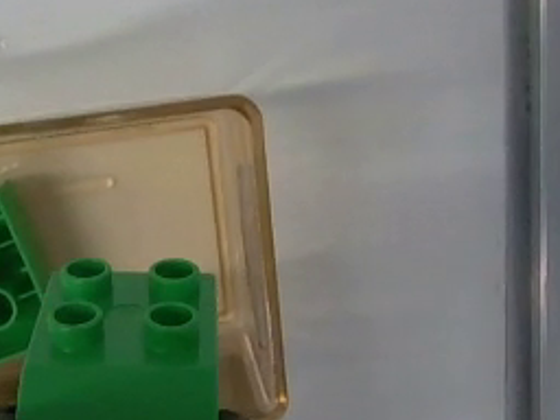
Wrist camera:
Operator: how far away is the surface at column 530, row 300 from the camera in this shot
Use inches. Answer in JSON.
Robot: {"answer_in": 11.2}
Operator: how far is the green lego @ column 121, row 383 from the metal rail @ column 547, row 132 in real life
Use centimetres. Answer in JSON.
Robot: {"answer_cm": 18.5}
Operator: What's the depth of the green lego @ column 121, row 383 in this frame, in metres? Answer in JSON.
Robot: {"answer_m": 0.130}
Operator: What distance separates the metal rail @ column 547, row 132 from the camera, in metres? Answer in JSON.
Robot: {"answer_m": 0.275}
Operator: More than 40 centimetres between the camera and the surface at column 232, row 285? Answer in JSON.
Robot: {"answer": false}
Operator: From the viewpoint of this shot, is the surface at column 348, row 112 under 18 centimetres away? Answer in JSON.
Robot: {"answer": false}
